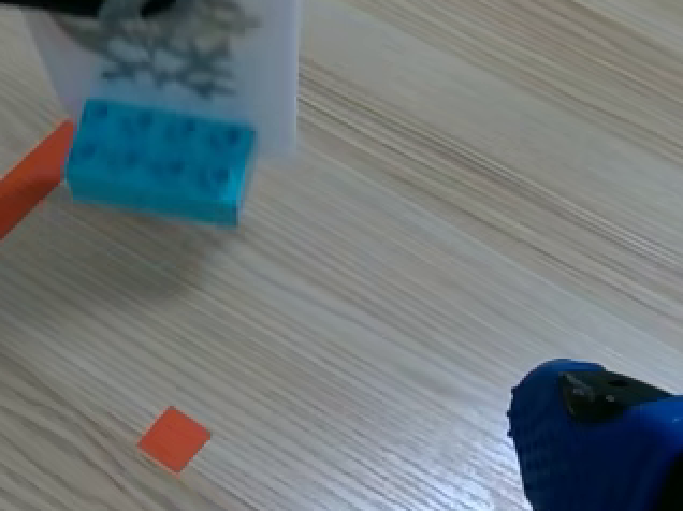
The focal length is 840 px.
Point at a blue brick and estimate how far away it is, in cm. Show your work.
Position in the image: (138, 157)
Edges: (71, 147), (249, 178)
Size in the image = sqrt((249 - 71)**2 + (178 - 147)**2) = 181 px
Actual size ~ 6.5 cm
Distance from the camera = focal length * actual size / size in the image = 840 * 6.5 / 181 = 30.2 cm
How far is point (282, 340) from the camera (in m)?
0.331
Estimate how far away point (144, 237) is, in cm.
34.6
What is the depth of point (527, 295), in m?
0.354
